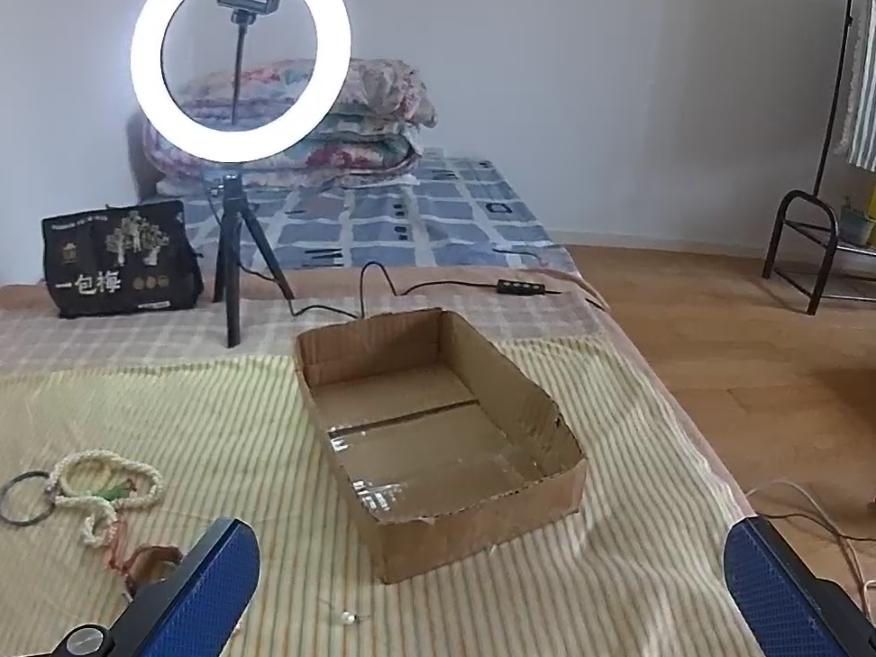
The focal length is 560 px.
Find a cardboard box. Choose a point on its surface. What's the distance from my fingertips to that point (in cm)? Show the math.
Where the fingertips would meet: at (495, 513), depth ≈ 12.9 cm
Cardboard box: at (450, 454), depth ≈ 46.4 cm
Forward = object depth - fingertip depth = 46.4 - 12.9 = 33.5 cm
Right of the fingertips ≈ -3.6 cm
Down from the fingertips ≈ 4.3 cm
Straight-line distance = √(forward² + right² + down²) = √(33.5² + (-3.6)² + 4.3²) = 34.0 cm
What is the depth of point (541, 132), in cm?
179.9
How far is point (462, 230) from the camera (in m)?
1.083
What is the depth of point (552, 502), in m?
0.386
